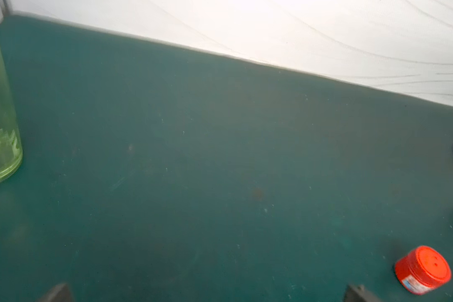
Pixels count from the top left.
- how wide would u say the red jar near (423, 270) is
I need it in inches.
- 1.7 inches
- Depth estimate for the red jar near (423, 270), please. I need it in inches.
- 10.2 inches
